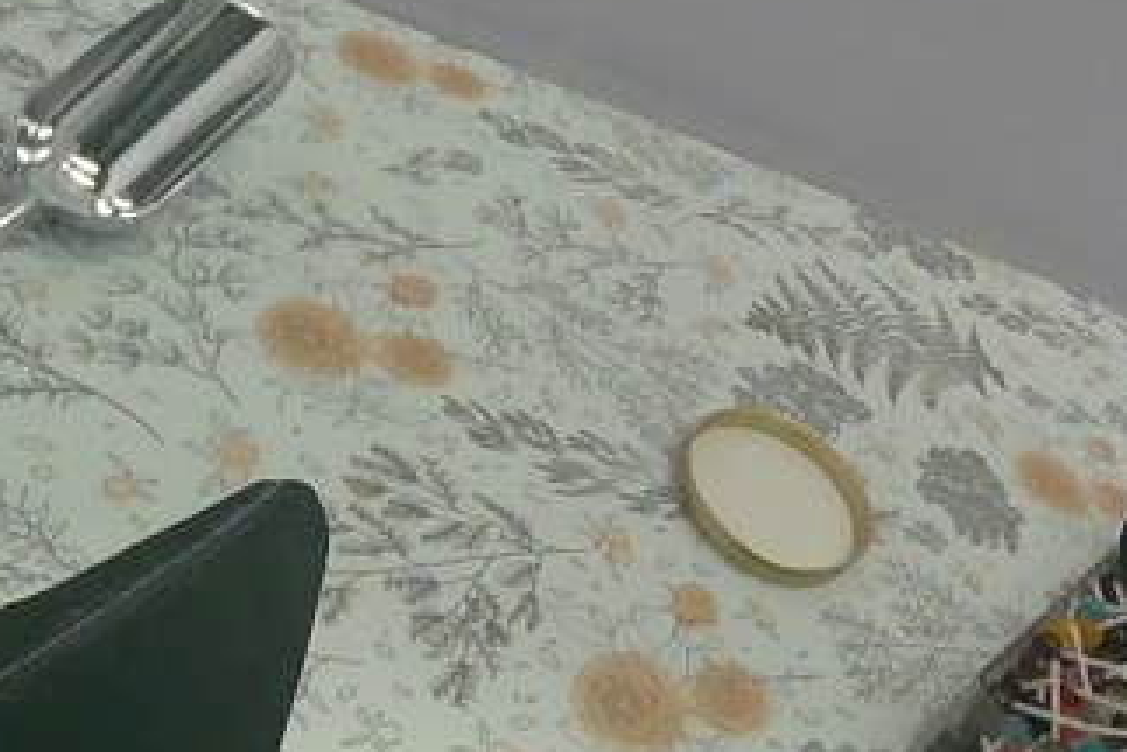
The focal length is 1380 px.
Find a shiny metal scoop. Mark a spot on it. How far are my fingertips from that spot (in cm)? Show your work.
Where the fingertips would meet: at (712, 518), depth: about 14.9 cm
Shiny metal scoop: at (117, 131), depth: about 49.0 cm
Forward = object depth - fingertip depth = 49.0 - 14.9 = 34.1 cm
Right of the fingertips: about -21.6 cm
Down from the fingertips: about -9.7 cm
Distance = sqrt(forward^2 + right^2 + down^2) = sqrt(34.1^2 + (-21.6)^2 + (-9.7)^2) = 41.5 cm
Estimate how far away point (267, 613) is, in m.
0.134
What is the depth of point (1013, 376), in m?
0.726
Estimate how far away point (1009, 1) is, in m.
0.726
